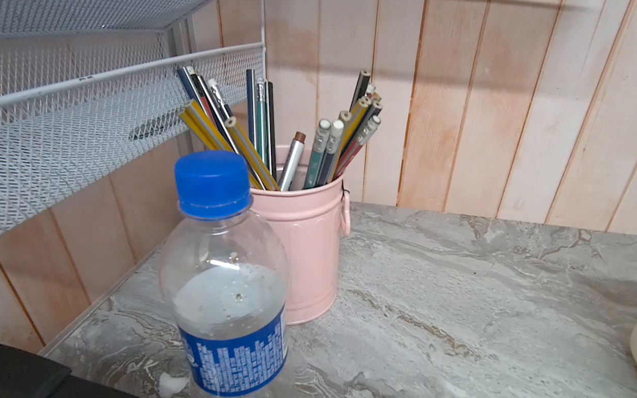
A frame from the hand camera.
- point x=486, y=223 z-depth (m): 0.428
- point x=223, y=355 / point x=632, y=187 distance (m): 0.507
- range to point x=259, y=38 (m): 0.459
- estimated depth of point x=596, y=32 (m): 0.372
